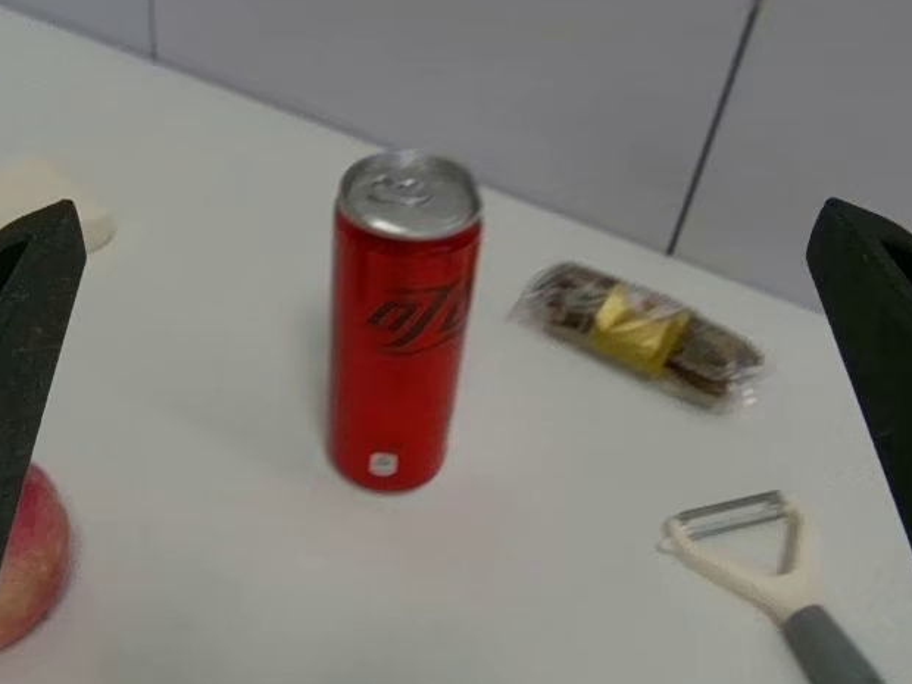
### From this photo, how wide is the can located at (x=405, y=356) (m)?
Looks like 0.052 m.

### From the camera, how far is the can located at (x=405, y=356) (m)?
About 0.368 m.

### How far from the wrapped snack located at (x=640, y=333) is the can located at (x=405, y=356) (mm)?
approx 174 mm

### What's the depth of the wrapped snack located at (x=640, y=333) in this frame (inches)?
Somewhere near 19.2 in.

